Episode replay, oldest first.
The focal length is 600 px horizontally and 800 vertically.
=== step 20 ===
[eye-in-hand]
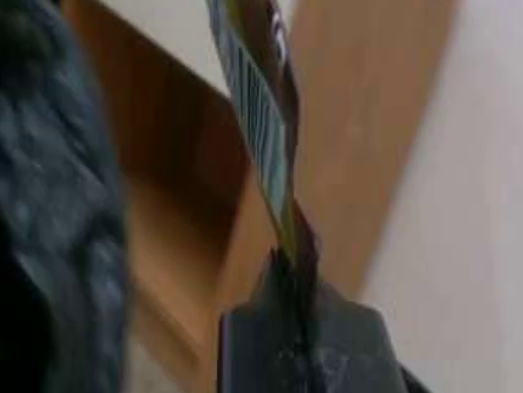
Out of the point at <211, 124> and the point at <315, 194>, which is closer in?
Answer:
The point at <315, 194>
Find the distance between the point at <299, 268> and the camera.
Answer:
About 12.8 cm
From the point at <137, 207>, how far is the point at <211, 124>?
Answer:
About 20.9 cm
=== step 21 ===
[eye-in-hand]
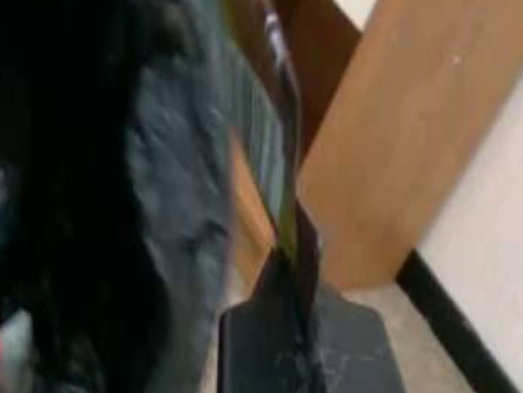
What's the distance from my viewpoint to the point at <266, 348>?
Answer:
About 11.6 cm
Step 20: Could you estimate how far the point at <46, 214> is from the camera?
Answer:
About 18.0 cm
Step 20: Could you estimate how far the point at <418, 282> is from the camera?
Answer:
About 86.3 cm
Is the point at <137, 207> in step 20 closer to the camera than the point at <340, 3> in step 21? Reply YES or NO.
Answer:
NO
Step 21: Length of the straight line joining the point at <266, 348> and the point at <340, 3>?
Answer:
About 54.7 cm
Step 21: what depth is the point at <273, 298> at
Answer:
About 12.9 cm
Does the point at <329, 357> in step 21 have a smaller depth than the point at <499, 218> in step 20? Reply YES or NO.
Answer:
YES
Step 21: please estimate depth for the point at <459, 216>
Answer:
About 89.1 cm
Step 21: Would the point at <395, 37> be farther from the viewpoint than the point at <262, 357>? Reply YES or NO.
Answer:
YES
